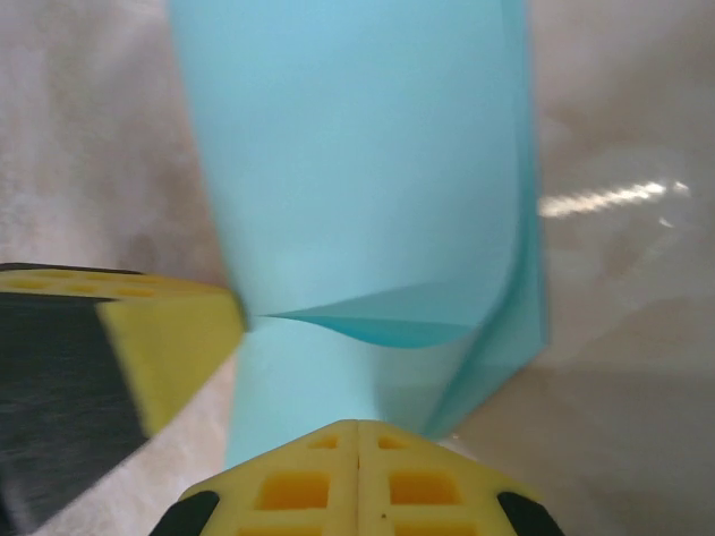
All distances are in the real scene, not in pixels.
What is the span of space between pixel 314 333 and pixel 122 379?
0.148 feet

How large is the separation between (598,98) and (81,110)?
19.5cm

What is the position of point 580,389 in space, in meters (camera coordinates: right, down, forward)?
(0.038, 0.021, 0.075)

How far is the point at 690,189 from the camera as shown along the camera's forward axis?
61 mm

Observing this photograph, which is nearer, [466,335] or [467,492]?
[467,492]

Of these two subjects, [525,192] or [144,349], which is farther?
[144,349]

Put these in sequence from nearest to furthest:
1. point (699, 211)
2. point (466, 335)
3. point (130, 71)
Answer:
point (699, 211), point (466, 335), point (130, 71)

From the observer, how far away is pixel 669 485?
69mm

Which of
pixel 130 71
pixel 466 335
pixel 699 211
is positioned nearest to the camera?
pixel 699 211

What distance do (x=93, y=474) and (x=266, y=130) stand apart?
88mm

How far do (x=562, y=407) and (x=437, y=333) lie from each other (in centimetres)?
2.6

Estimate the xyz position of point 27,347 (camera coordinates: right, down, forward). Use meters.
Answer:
(-0.065, 0.016, 0.086)

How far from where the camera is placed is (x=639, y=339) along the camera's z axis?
0.223 ft

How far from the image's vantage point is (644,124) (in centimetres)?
6.3

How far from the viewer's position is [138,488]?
0.734ft

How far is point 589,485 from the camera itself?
76 mm

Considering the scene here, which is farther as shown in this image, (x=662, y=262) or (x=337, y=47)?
(x=337, y=47)

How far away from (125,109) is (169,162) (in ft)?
0.11

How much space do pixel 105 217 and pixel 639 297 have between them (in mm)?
193

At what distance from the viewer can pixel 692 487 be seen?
6.7cm

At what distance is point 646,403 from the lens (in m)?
0.07

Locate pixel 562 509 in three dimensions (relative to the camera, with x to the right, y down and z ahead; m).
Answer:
(0.038, 0.044, 0.080)

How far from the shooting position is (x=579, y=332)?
7.3 cm
